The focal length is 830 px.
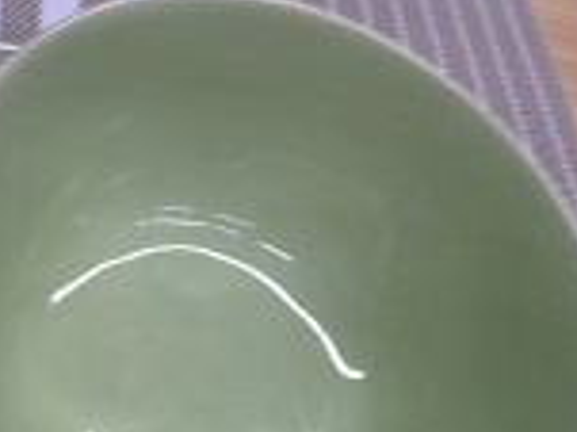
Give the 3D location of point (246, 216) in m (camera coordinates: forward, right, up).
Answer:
(0.194, -0.010, 0.000)

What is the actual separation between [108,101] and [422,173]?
0.067m

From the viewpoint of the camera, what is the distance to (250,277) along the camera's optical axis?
7.80 inches

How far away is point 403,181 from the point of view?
0.595 feet

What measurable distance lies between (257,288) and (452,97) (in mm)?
63

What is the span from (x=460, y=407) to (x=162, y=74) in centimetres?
9.0

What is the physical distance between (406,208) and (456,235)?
0.039 ft

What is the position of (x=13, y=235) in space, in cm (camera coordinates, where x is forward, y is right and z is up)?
(15.1, -5.2, -0.4)

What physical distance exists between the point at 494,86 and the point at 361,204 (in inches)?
4.99

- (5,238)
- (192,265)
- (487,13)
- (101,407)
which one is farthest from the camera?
(487,13)

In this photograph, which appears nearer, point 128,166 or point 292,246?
point 128,166

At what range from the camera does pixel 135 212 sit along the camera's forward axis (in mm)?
183

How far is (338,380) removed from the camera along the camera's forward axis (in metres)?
0.195

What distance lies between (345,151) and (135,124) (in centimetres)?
4.6

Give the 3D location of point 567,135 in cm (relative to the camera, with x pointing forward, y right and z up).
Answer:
(29.6, 9.3, 2.7)

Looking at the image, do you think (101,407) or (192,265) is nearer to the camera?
(101,407)

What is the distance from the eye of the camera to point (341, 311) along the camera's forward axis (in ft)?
0.645

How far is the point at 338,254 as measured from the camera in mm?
194

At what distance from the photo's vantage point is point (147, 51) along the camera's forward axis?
15.6 centimetres

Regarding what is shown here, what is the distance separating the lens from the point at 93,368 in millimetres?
174

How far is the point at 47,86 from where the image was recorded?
0.142 m

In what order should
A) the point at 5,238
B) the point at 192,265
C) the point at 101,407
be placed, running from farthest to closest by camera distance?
1. the point at 192,265
2. the point at 101,407
3. the point at 5,238
